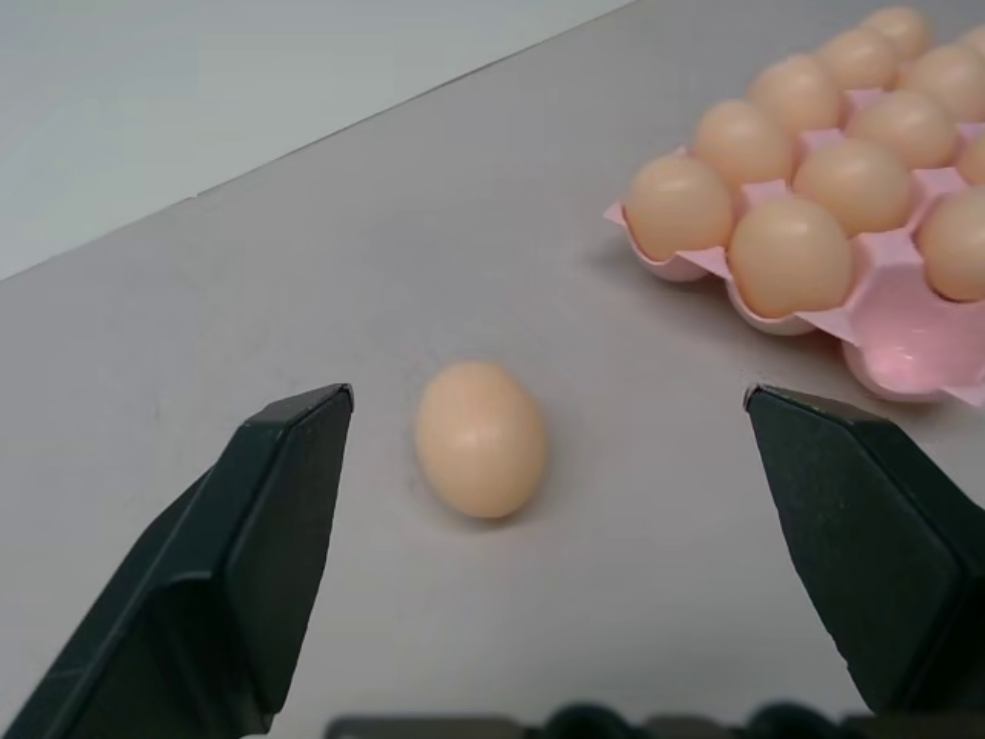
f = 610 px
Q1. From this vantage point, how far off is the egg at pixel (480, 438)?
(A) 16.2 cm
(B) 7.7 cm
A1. (A)

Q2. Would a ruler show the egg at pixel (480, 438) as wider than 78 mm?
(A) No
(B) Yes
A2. (A)

